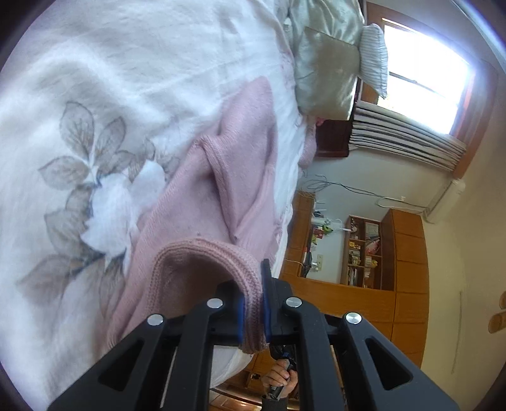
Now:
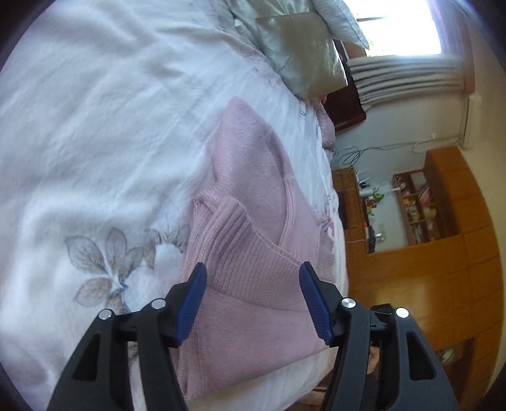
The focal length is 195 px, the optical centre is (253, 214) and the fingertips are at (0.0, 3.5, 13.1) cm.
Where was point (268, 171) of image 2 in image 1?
[259, 152]
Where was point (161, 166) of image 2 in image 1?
[187, 91]
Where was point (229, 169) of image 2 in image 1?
[237, 128]
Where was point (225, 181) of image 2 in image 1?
[231, 136]
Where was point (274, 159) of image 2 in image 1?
[266, 145]
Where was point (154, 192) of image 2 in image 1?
[171, 110]
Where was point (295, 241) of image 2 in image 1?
[254, 227]
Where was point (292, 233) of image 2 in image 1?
[254, 218]
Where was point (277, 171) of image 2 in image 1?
[264, 156]
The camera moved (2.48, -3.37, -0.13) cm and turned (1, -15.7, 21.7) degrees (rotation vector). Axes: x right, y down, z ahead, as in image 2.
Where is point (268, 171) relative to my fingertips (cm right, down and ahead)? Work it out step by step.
Match in image 1: (259, 152)
Lens distortion: small
Corrected for the turn = (259, 152) rotated by (-1, 15.7, -21.7) degrees = (289, 146)
Disparity in y = 146 - 171 = -25 px
Pixels from centre = 146 - 214 = -68 px
Depth = (focal length * move down - pixels from centre * move ahead) / disparity = (195 * (-3.37) - (-68) * (-0.13)) / (-25) = (-657.15 - 8.84) / (-25) = -665.99 / (-25) = 26.6 cm
Right of the camera ≈ 2.1 cm
Down from the camera ≈ -6.1 cm
Offset = (right, down, depth) - fingertips = (2.1, -6.1, 26.6) - (0.0, 3.5, 13.1) = (2.1, -9.6, 13.5) cm
Between the fingers? no
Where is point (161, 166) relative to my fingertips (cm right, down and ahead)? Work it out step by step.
Match in image 1: (187, 91)
Lens distortion: too large to triangulate
Depth by eye ≈ 13.6 cm
Right of the camera ≈ -7.2 cm
Down from the camera ≈ -3.8 cm
Offset = (right, down, depth) - fingertips = (-7.2, -3.8, 13.6) - (0.0, 3.5, 13.1) = (-7.2, -7.3, 0.5) cm
Between the fingers? no
